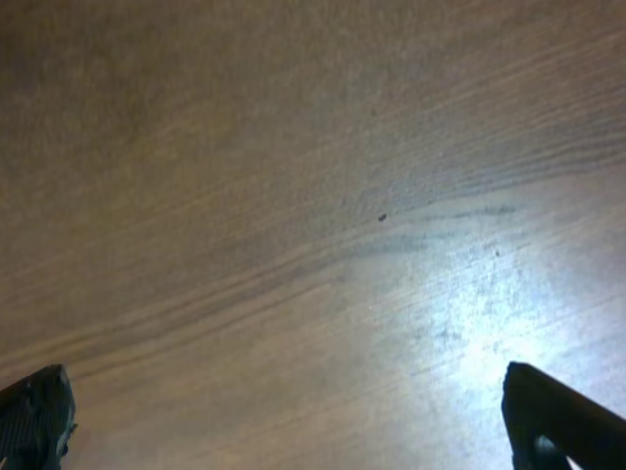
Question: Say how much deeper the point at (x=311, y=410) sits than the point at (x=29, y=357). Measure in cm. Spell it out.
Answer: Four centimetres.

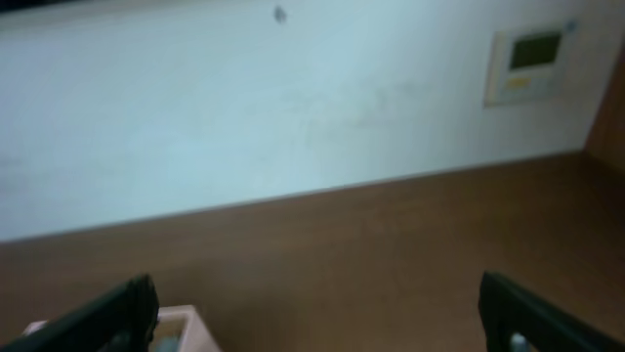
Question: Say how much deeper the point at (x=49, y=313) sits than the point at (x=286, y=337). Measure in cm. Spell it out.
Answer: Nine centimetres.

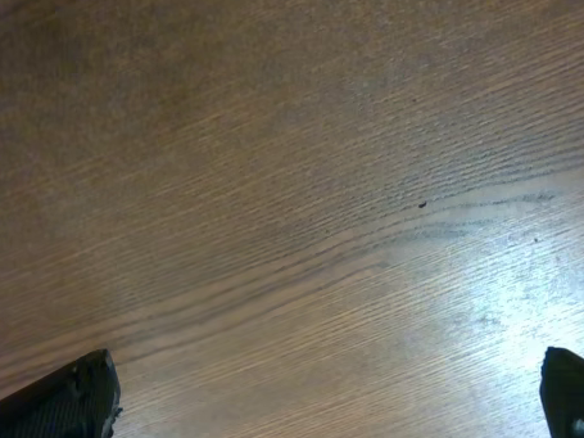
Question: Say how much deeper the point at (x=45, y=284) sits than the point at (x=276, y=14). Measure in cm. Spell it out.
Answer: Three centimetres.

